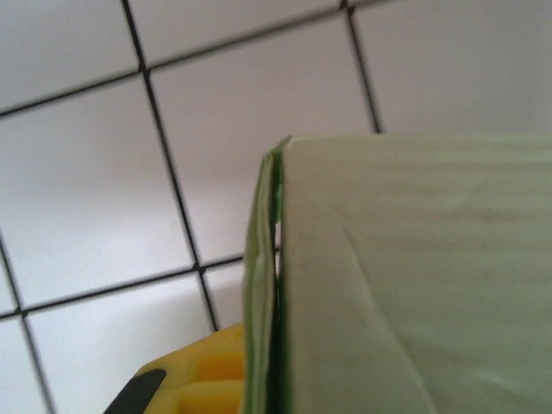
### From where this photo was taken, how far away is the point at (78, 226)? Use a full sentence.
The camera is separated from the point at (78, 226) by 7 inches.

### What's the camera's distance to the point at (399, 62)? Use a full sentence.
The point at (399, 62) lies at roughly 6 inches from the camera.

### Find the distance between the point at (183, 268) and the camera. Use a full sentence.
The point at (183, 268) sits 7 inches from the camera.

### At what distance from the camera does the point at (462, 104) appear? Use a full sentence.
In this image, the depth of the point at (462, 104) is roughly 6 inches.

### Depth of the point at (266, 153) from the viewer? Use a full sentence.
Seen from the camera, the point at (266, 153) lies at a depth of 6 inches.

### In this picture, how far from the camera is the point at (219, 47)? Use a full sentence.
The distance between the lens and the point at (219, 47) is 6 inches.

